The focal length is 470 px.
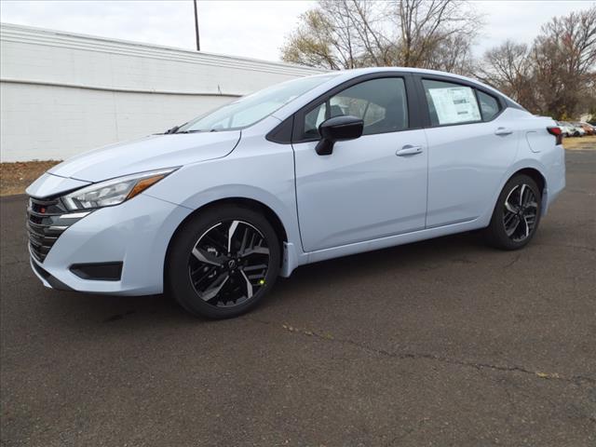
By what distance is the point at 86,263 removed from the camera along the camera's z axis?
8.47 feet

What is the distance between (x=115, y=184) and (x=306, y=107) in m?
1.33

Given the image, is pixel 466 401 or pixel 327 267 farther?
pixel 327 267

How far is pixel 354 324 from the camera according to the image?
283 cm

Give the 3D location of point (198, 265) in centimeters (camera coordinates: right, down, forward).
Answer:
(-58, 25, 279)

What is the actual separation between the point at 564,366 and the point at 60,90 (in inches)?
578

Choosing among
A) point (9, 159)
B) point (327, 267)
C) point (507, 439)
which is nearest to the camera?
point (507, 439)

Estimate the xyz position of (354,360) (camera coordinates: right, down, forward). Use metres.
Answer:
(0.29, 0.70, 2.39)

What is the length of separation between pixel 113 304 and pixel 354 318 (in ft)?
5.46

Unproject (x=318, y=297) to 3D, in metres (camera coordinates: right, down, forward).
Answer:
(0.14, 0.51, 3.29)

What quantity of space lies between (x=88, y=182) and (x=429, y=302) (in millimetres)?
2225

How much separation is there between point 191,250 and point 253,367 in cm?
77

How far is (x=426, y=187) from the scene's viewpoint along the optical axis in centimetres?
354

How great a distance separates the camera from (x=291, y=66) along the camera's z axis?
20047 mm

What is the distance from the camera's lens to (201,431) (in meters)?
1.90

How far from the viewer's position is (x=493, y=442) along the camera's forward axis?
1.77 metres

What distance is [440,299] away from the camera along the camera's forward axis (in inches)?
125

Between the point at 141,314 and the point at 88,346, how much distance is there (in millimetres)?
468

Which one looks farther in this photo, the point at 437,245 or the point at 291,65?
the point at 291,65

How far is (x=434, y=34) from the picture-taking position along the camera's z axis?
31.9 meters

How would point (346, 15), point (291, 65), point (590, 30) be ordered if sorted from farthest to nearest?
1. point (590, 30)
2. point (346, 15)
3. point (291, 65)

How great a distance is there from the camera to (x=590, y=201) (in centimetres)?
677

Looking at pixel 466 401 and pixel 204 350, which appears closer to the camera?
pixel 466 401
